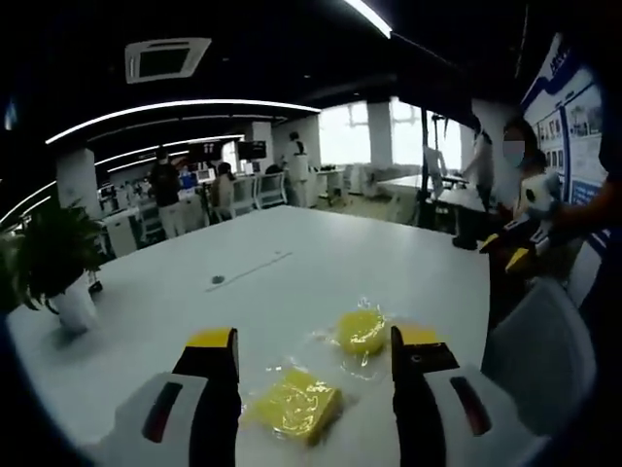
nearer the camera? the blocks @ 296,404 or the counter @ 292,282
The blocks
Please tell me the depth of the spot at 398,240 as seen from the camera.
~0.670m
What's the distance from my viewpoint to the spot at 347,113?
~4.873m
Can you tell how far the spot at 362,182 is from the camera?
~5.077m
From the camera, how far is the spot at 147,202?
~2.228m
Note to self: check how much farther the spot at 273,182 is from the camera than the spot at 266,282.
~2.652m
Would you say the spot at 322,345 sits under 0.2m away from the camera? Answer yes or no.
No
